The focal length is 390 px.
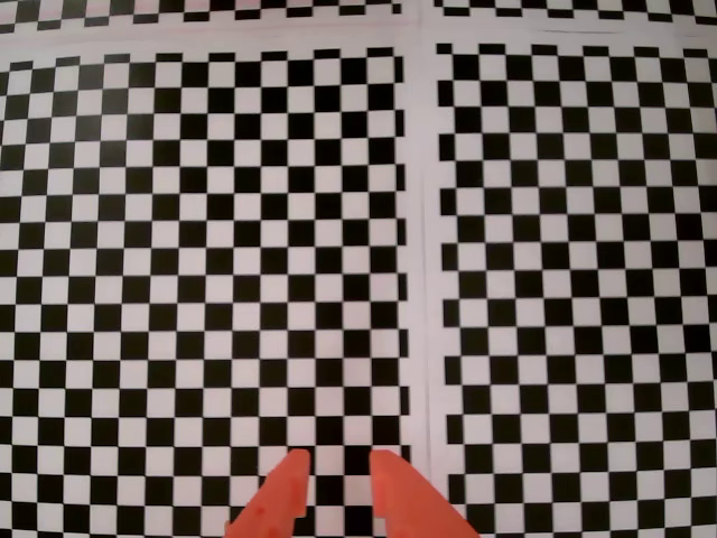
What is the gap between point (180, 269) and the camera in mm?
101

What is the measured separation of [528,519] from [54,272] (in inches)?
5.45

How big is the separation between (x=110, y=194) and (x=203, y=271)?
3.1 centimetres

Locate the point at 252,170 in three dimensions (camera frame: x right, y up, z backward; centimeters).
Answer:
(-2.7, 2.7, -10.2)

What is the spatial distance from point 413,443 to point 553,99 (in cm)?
9.8

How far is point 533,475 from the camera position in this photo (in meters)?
0.101

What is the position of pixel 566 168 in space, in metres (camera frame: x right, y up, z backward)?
(0.055, 0.028, -0.103)

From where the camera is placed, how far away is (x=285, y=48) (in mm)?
103

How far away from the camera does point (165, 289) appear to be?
0.101 m

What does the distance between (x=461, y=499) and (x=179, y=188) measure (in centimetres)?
10.9

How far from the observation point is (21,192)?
101 mm

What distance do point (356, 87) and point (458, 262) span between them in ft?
0.175

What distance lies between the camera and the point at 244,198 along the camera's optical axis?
0.102m

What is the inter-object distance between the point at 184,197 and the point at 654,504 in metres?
0.147

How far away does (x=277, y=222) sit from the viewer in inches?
4.02

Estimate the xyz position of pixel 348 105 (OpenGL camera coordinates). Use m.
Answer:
(-0.002, 0.044, -0.103)

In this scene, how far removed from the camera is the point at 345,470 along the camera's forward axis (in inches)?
3.98

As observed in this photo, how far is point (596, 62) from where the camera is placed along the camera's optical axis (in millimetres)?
103
